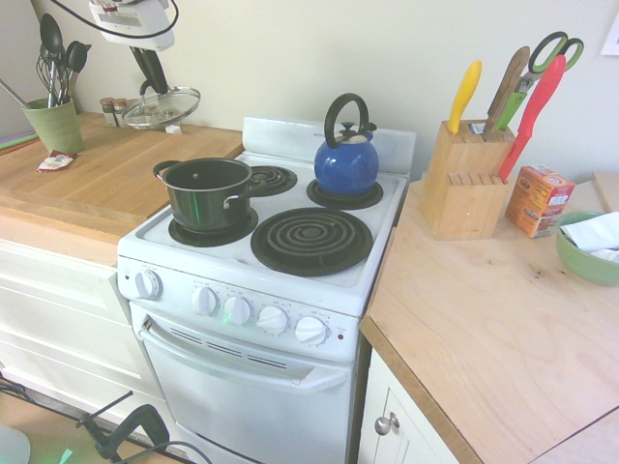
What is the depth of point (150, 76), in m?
0.752
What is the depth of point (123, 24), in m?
0.680
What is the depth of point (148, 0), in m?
0.626
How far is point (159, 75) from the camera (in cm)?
75.2
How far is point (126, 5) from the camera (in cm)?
60.6
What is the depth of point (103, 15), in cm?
70.6
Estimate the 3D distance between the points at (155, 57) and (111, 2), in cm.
11.8
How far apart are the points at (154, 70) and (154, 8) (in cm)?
13.2
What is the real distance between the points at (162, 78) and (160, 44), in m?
0.121
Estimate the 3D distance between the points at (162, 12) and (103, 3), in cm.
9.4
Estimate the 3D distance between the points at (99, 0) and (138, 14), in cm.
8.0
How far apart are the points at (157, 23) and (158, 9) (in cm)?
2.3
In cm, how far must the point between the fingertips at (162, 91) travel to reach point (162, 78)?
2.9
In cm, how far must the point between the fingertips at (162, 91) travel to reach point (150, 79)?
3.2
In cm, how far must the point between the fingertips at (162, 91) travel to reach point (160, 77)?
3.3
